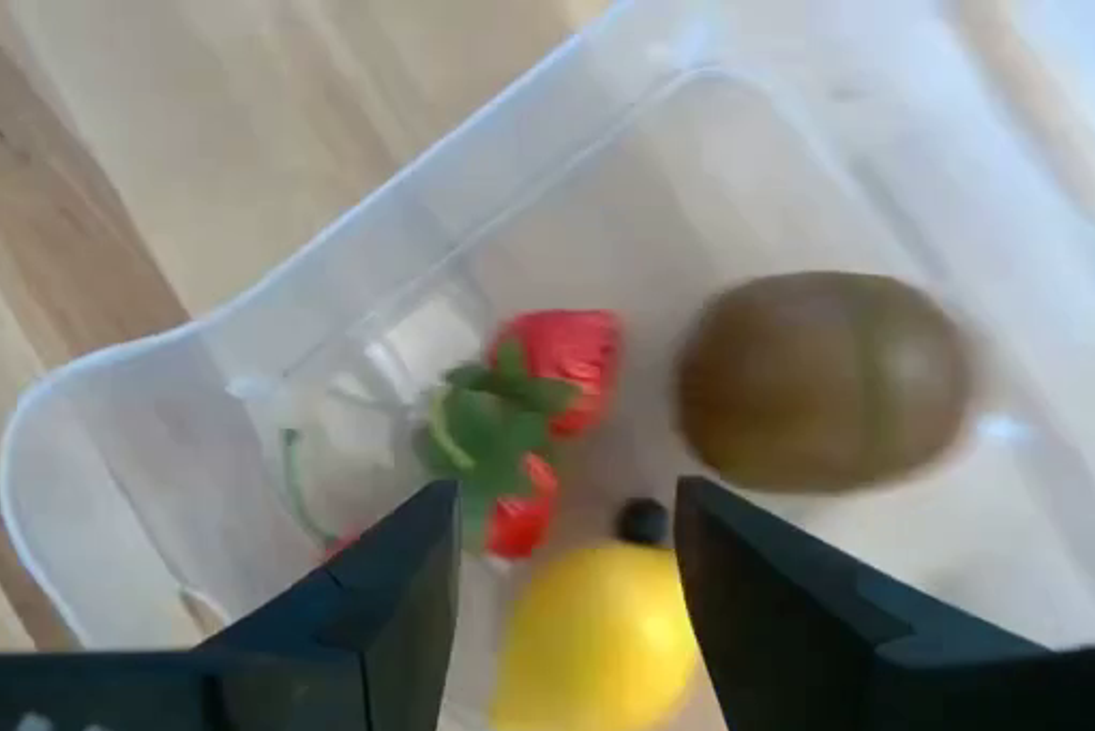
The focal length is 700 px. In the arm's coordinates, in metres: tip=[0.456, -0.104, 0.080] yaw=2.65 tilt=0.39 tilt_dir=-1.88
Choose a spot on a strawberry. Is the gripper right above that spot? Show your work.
Strawberry: at (549, 367)
Going straight down, the gripper lands at: (570, 460)
Offset right in the image ≈ -0.006 m
Offset up in the image ≈ 0.024 m
Image right, in the arm's axes = (cos(yaw), sin(yaw)) = (cos(2.65), sin(2.65)) = (-0.882, 0.472)
Image up, in the arm's axes = (-sin(yaw), cos(yaw)) = (-0.472, -0.882)
Move = offset right × image right + offset up × image up = -0.006 × (-0.882, 0.472) + 0.024 × (-0.472, -0.882) = (-0.006, -0.024) m
Target = tip + move = (0.456, -0.104) + (-0.006, -0.024) = (0.450, -0.128) m
Distance to move = √((-0.006)² + (-0.024)²) = 0.025 m
Lined up (within 0.02 m)? 0.025 ≥ 0.02, so no
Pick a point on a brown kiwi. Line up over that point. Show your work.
Brown kiwi: at (821, 384)
Going straight down, the gripper lands at: (570, 460)
Offset right in the image ≈ 0.050 m
Offset up in the image ≈ 0.020 m
Image right, in the arm's axes = (cos(yaw), sin(yaw)) = (cos(2.65), sin(2.65)) = (-0.882, 0.472)
Image up, in the arm's axes = (-sin(yaw), cos(yaw)) = (-0.472, -0.882)
Move = offset right × image right + offset up × image up = 0.050 × (-0.882, 0.472) + 0.020 × (-0.472, -0.882) = (-0.054, 0.006) m
Target = tip + move = (0.456, -0.104) + (-0.054, 0.006) = (0.402, -0.098) m
Distance to move = √((-0.054)² + 0.006²) = 0.054 m
Already lined up (within 0.02 m)? 0.054 ≥ 0.02, so no
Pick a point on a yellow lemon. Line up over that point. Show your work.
Yellow lemon: at (603, 639)
Going straight down, the gripper lands at: (570, 460)
Offset right in the image ≈ 0.007 m
Offset up in the image ≈ -0.036 m
Image right, in the arm's axes = (cos(yaw), sin(yaw)) = (cos(2.65), sin(2.65)) = (-0.882, 0.472)
Image up, in the arm's axes = (-sin(yaw), cos(yaw)) = (-0.472, -0.882)
Move = offset right × image right + offset up × image up = 0.007 × (-0.882, 0.472) + (-0.036) × (-0.472, -0.882) = (0.011, 0.035) m
Target = tip + move = (0.456, -0.104) + (0.011, 0.035) = (0.467, -0.069) m
Distance to move = √(0.011² + 0.035²) = 0.037 m
Already lined up (within 0.02 m)? 0.037 ≥ 0.02, so no
